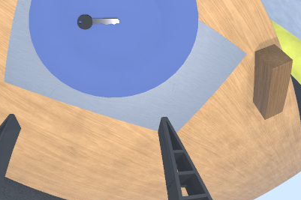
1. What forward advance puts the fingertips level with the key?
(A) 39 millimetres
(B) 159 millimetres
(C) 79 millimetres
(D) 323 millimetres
(B) 159 millimetres
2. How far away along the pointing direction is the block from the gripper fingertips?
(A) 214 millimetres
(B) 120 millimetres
(B) 120 millimetres
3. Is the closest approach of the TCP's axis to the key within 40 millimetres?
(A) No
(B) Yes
(B) Yes
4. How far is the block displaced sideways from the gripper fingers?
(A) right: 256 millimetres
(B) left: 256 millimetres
(A) right: 256 millimetres
